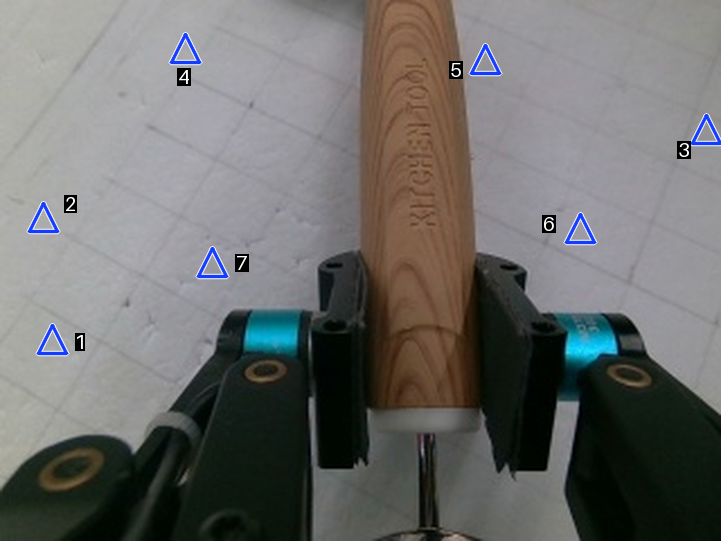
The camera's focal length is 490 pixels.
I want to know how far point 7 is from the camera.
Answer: 0.136 meters
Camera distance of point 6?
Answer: 0.135 meters
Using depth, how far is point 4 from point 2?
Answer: 0.066 meters
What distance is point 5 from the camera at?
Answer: 0.149 meters
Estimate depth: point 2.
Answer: 0.141 meters
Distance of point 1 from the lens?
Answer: 0.132 meters
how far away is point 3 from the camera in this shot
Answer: 0.141 meters
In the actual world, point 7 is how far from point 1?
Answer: 0.047 meters
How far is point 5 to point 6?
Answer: 0.059 meters
